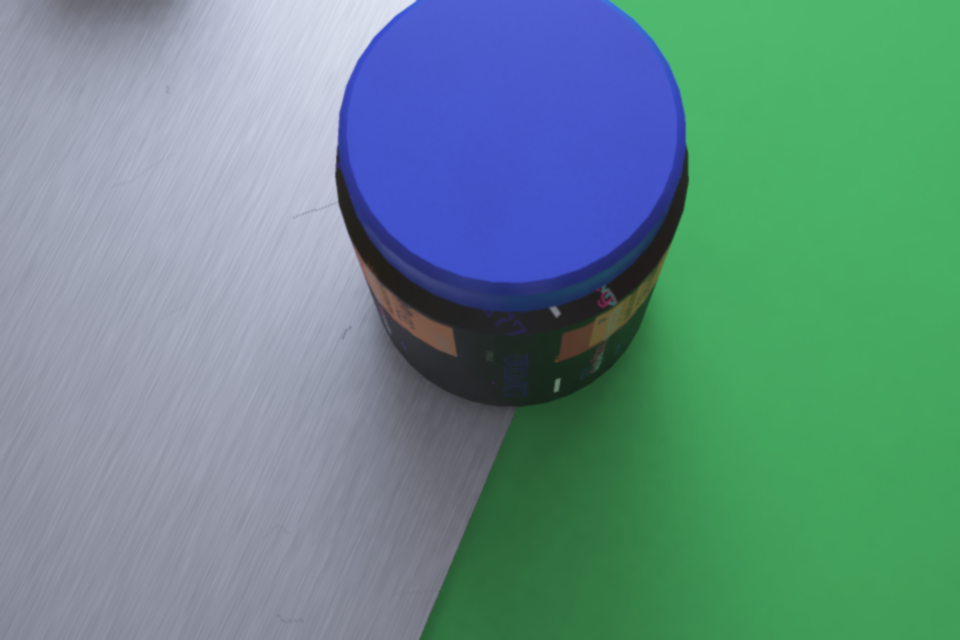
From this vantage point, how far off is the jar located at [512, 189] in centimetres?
23.8

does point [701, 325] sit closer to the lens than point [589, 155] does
Nope

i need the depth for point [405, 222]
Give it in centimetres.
23.7

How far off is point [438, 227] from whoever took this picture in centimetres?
23.7

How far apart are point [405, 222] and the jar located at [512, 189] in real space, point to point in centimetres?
2.1

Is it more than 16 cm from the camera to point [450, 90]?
Yep

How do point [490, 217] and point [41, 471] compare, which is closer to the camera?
point [490, 217]

